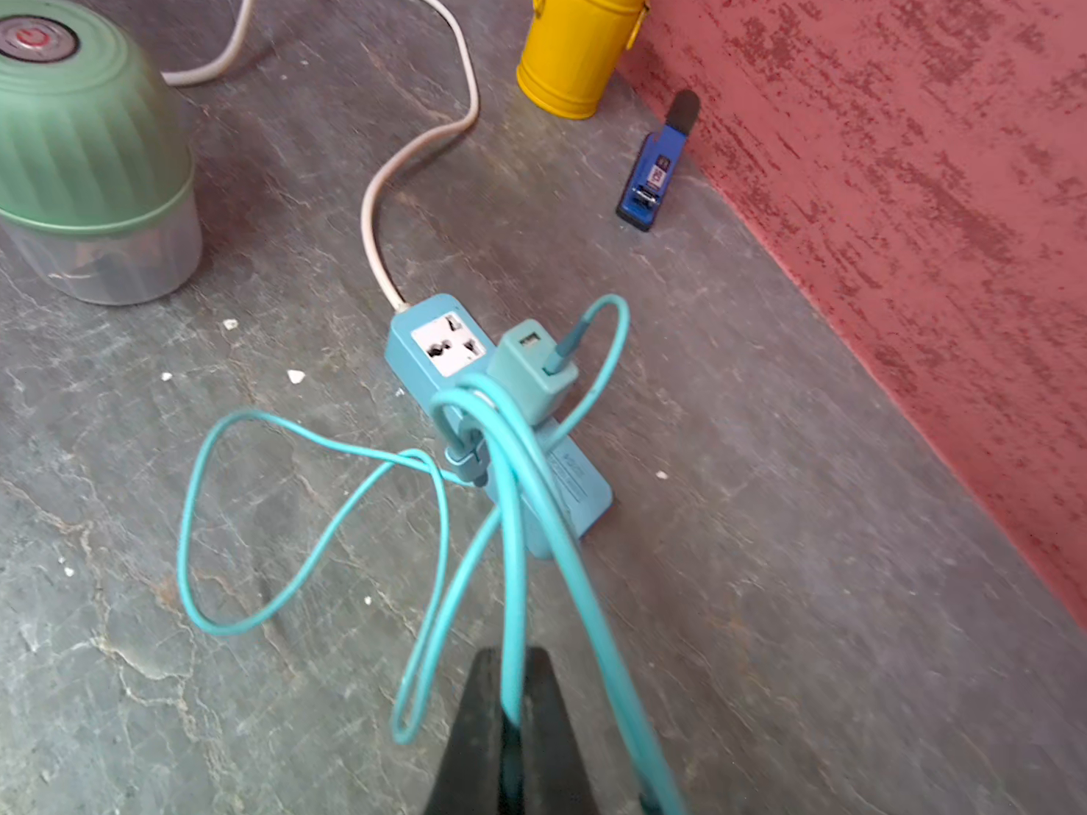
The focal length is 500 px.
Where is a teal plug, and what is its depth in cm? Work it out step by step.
Location: (520, 365)
Endpoints: (502, 336), (560, 403)
Size in pixels = sqrt((560 - 502)**2 + (403 - 336)**2) = 89 px
Actual size ~ 4.3 cm
Distance from the camera = focal length * actual size / size in pixels = 500 * 4.3 / 89 = 24.2 cm
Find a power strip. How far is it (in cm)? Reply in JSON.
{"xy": [437, 343], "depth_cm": 29.3}
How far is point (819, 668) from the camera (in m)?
0.309
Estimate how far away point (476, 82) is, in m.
0.488
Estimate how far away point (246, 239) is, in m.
0.320
